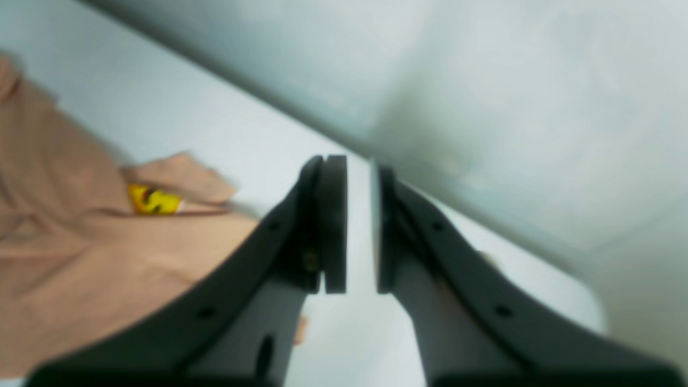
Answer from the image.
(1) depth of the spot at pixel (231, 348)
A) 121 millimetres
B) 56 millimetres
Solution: B)
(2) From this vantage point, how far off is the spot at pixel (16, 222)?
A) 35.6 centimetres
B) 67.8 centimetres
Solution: A)
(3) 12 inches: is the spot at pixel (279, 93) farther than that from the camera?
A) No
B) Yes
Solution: B)
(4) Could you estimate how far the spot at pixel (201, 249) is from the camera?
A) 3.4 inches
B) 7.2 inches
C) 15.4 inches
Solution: C)
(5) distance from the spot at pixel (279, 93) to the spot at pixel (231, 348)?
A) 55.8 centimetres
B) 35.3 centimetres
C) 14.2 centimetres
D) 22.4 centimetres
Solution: A)
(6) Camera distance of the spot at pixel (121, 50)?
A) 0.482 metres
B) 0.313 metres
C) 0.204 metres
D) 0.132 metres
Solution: A)
